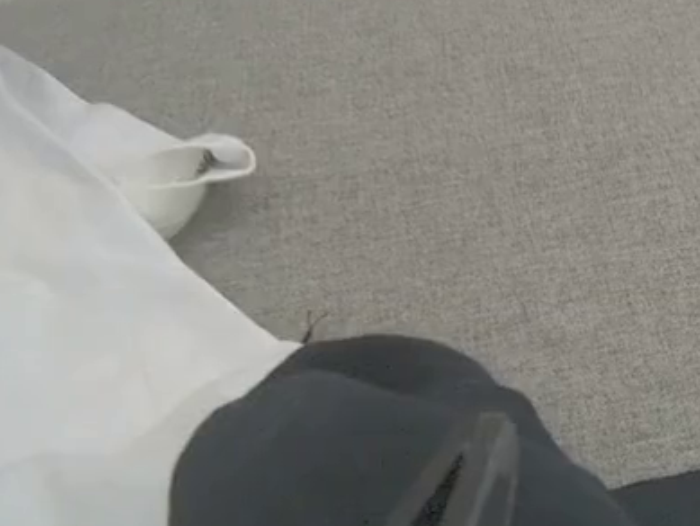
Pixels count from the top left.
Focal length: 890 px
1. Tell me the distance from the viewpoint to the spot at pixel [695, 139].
approximately 24.0 centimeters
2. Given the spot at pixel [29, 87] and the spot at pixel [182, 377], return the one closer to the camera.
the spot at pixel [182, 377]
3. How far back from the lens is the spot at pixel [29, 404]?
approximately 23.8 centimeters
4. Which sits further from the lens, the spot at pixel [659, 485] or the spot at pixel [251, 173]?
the spot at pixel [251, 173]
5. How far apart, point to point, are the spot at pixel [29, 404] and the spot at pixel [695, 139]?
approximately 18.0 centimeters
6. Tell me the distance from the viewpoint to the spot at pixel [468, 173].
approximately 25.5 centimeters
